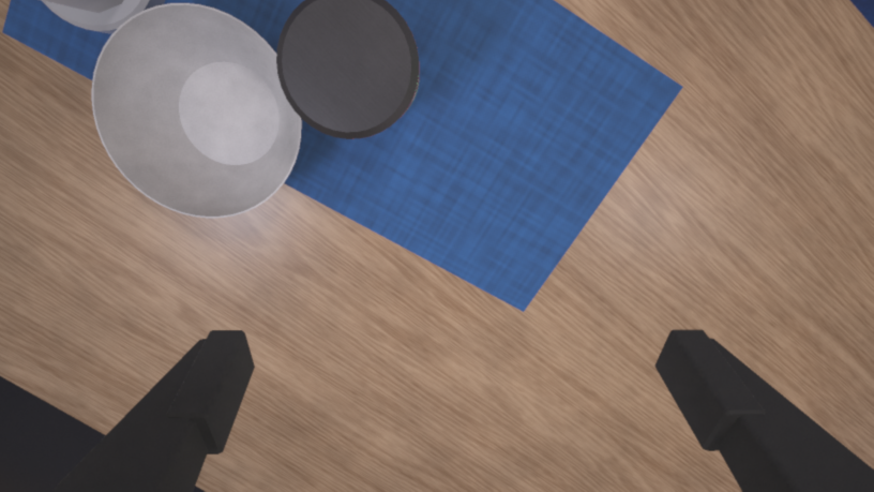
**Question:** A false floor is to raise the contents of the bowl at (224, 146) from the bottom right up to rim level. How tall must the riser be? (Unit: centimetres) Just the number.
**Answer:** 5

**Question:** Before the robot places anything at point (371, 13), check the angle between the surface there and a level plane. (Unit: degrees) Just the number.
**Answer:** 0

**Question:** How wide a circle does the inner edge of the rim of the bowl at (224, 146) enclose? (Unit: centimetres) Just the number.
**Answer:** 13

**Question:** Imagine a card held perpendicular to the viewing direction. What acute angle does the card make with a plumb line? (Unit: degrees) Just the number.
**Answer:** 71

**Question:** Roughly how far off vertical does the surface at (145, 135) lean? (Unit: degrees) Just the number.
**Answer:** 32

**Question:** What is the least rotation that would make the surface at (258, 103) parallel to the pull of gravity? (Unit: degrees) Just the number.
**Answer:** 90

